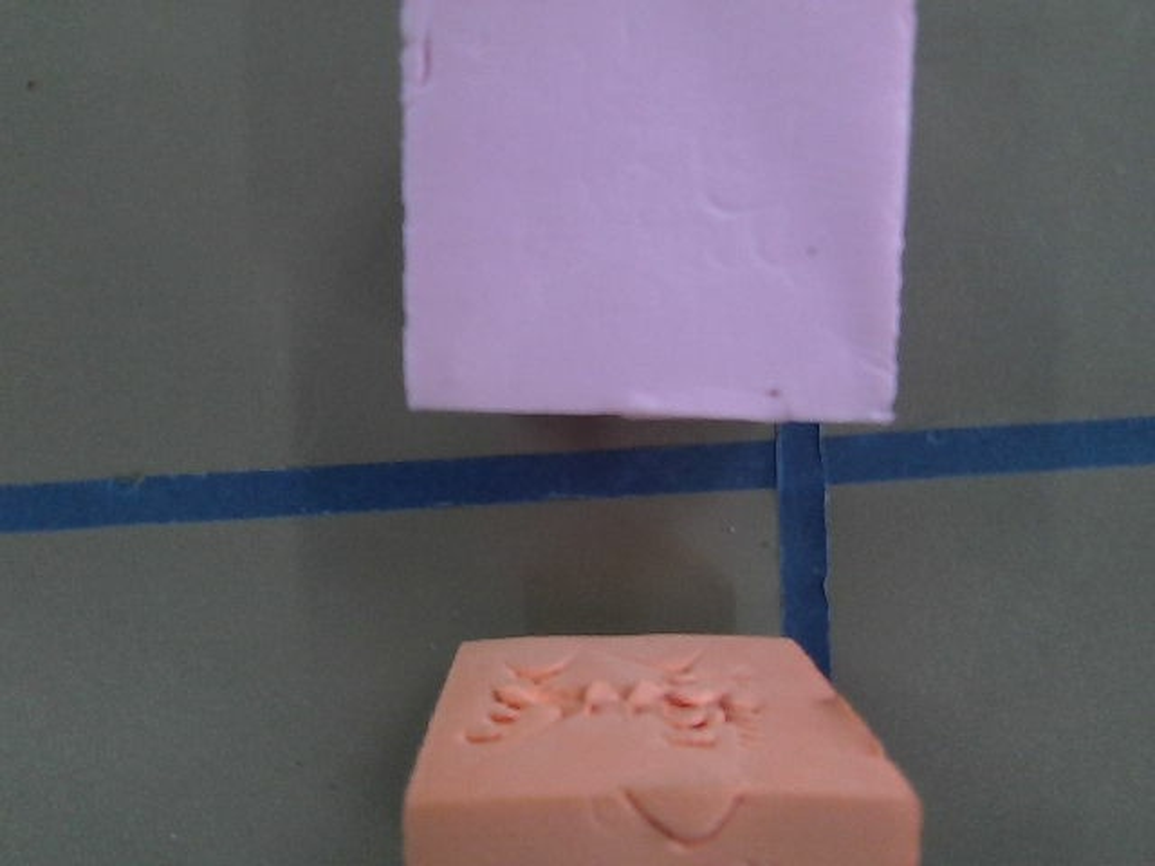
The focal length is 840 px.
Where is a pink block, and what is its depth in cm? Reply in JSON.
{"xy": [650, 201], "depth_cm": 10.3}
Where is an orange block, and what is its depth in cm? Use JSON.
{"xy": [659, 760], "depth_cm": 10.9}
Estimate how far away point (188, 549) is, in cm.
16.8
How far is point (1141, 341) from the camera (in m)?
0.165
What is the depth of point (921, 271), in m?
0.163
